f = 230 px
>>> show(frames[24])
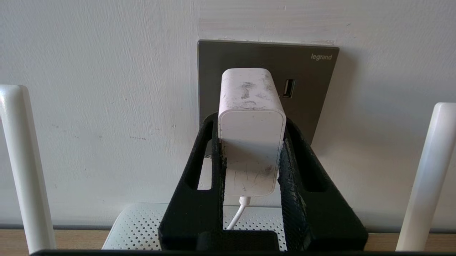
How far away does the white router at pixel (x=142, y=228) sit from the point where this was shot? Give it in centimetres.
20.8 cm

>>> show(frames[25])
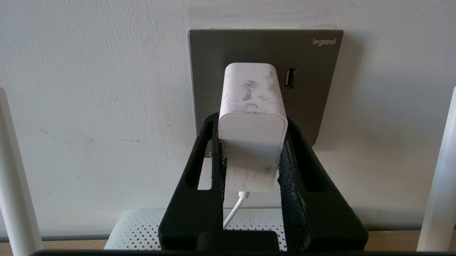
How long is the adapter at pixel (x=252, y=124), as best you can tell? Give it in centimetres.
7.1 cm

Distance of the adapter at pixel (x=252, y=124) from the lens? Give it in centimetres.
10.1 cm

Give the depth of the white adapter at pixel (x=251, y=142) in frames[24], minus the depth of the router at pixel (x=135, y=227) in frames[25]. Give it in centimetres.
-9.3 cm

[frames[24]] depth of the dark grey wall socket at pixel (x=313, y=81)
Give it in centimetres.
15.7 cm

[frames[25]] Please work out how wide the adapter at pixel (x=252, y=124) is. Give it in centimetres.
3.0 cm

